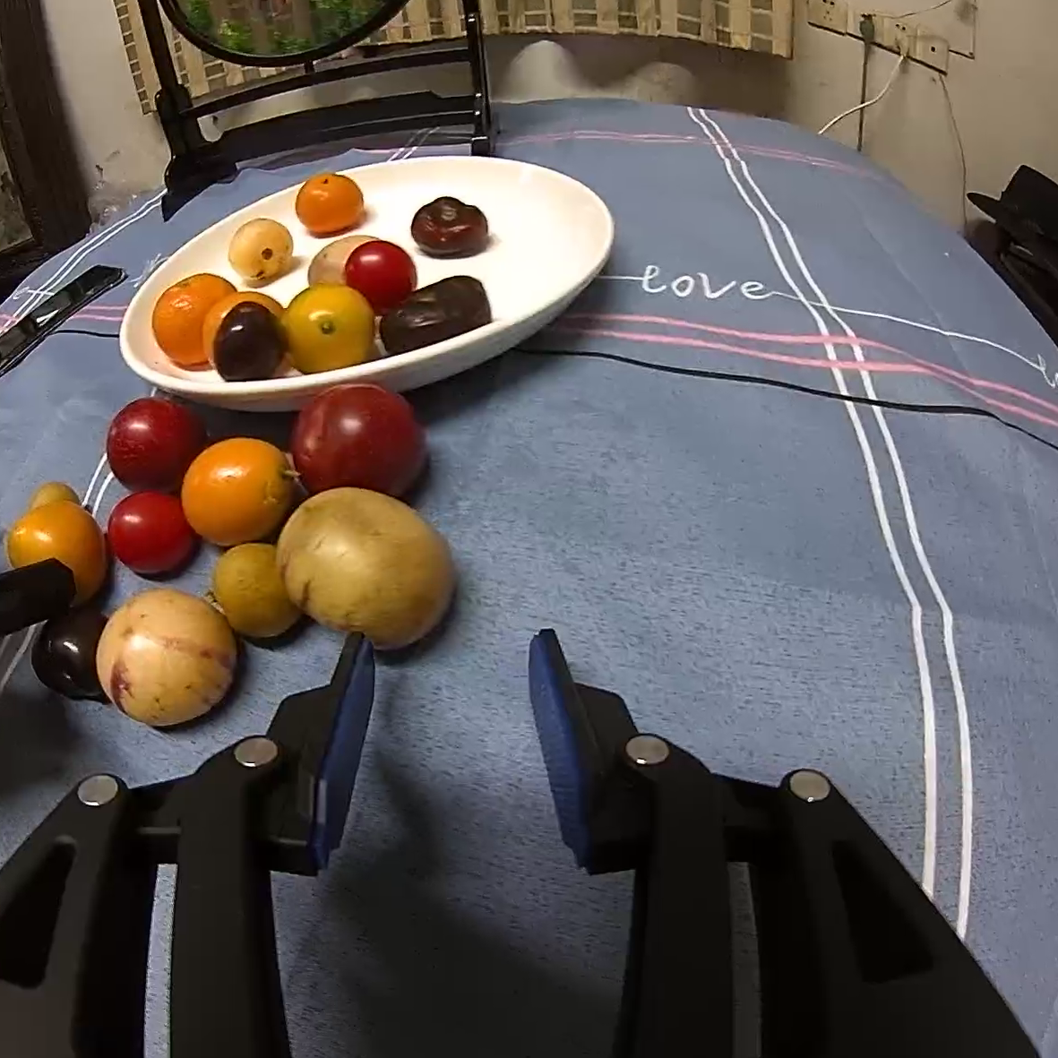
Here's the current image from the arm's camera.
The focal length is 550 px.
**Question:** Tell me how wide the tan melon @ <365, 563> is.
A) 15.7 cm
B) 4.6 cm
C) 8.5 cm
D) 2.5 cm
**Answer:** B)

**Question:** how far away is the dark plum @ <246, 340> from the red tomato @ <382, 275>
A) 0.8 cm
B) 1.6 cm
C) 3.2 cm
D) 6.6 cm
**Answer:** D)

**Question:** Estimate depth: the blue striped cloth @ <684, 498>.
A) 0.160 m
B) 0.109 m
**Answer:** A)

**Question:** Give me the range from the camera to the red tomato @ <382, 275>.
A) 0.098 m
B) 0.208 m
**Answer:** B)

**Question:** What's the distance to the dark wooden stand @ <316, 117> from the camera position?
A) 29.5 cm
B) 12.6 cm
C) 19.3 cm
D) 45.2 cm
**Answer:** D)

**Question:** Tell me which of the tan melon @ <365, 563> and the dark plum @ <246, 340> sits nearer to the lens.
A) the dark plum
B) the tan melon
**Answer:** B)

